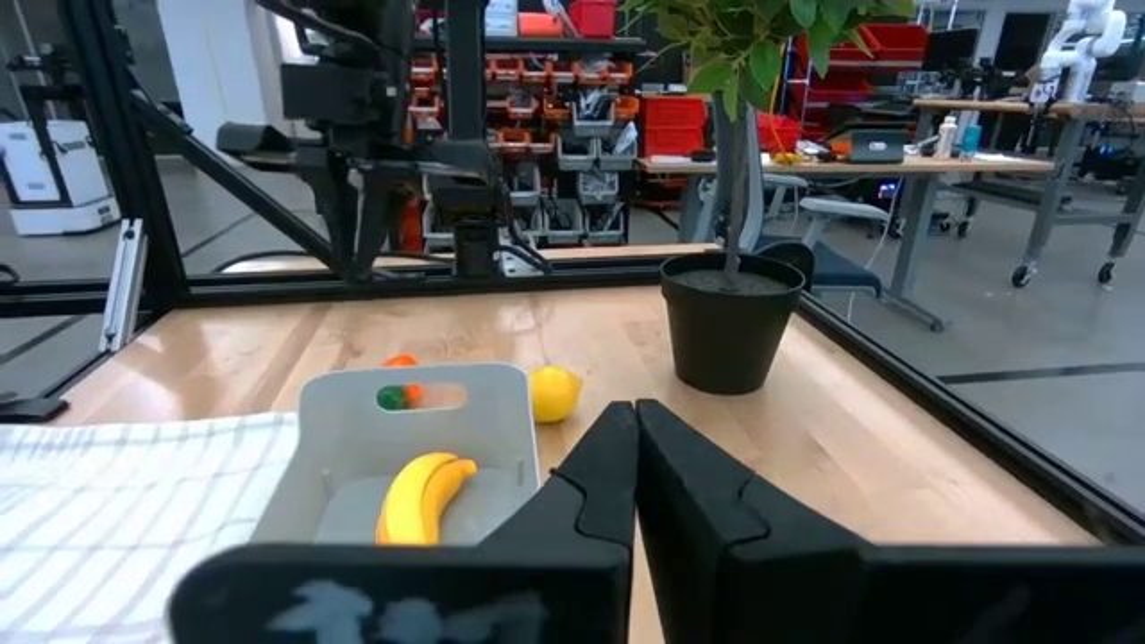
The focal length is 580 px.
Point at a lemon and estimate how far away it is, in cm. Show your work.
Position in the image: (555, 383)
Opposite edges: (555, 367), (555, 421)
Span in pixels = 421 - 367 = 54 px
Actual span ≈ 4.1 cm
Depth = focal length · actual span / span in pixels = 580 · 4.1 / 54 = 44.0 cm
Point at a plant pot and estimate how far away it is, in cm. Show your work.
Position in the image: (725, 322)
Opposite edges: (670, 318), (784, 330)
Span in pixels = √((784 - 670)² + (330 - 318)²) = 115 px
Actual span ≈ 9.2 cm
Depth = focal length · actual span / span in pixels = 580 · 9.2 / 115 = 46.4 cm
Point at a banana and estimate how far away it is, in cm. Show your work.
Position in the image: (426, 483)
Opposite edges: (393, 485), (442, 510)
Span in pixels = √((442 - 393)² + (510 - 485)²) = 55 px
Actual span ≈ 3.1 cm
Depth = focal length · actual span / span in pixels = 580 · 3.1 / 55 = 32.7 cm
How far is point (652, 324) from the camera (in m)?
0.64
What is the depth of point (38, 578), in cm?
28.9
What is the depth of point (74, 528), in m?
0.33
